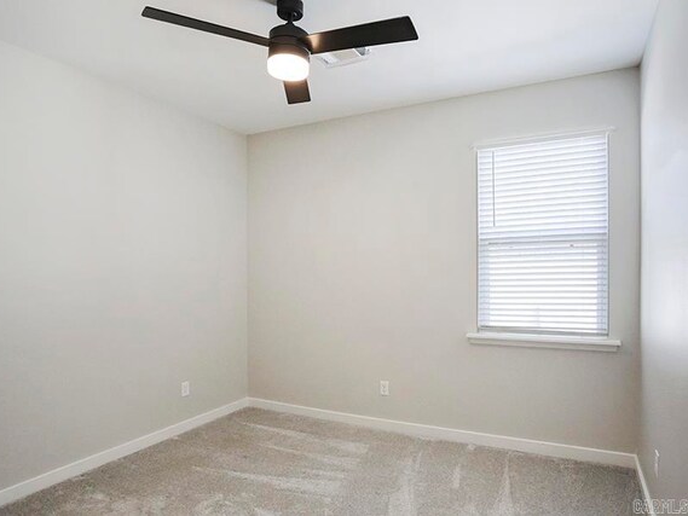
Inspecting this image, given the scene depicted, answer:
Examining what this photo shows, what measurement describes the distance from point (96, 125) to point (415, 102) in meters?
2.37

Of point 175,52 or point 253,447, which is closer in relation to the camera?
point 175,52

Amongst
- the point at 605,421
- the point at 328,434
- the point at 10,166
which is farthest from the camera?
the point at 328,434

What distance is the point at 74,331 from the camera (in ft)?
9.70

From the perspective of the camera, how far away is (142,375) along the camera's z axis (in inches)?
134

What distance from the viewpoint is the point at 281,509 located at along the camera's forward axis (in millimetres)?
2545

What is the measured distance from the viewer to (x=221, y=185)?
4.22m

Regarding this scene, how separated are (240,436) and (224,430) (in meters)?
0.21

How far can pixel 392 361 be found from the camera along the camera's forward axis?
3806 millimetres

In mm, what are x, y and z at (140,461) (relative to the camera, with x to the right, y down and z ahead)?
(-1415, 1414, 3153)

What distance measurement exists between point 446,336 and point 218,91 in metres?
2.55

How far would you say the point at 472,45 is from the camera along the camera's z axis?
2753mm

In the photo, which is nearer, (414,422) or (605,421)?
(605,421)

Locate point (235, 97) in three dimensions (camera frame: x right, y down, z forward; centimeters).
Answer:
(-84, -124, 352)

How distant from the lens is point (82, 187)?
3023 millimetres

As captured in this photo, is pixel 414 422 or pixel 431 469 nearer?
pixel 431 469

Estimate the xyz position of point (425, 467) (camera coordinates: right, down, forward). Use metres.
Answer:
(0.54, 1.40, 3.08)

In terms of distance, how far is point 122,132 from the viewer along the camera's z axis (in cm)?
330

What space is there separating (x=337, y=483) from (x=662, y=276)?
83.7 inches

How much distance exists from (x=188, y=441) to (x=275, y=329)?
1247 mm

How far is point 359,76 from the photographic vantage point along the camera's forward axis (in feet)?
10.4

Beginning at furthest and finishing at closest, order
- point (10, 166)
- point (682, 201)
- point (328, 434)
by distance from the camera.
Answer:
point (328, 434) > point (10, 166) > point (682, 201)

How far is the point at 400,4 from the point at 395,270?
2020 mm
